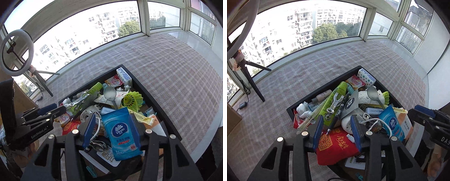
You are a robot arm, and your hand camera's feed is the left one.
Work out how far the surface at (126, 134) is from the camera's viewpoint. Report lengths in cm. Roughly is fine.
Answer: 17 cm
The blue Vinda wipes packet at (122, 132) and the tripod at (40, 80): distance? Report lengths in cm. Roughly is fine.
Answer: 48 cm
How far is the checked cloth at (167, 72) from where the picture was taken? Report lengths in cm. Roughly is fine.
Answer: 32 cm
